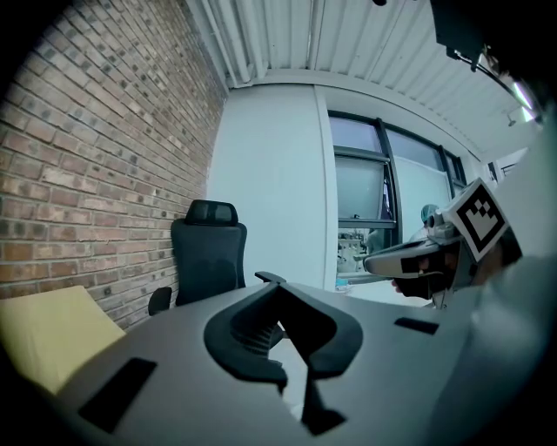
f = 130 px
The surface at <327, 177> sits 1048 millimetres from the camera.
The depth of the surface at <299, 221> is 1027 millimetres.
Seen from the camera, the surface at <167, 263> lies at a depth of 653 millimetres.
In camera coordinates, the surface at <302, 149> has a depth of 1080 millimetres.
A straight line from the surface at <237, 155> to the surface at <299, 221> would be 819 millimetres long.
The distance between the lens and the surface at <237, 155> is 1106 millimetres.
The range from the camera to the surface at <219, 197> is 1083 millimetres.
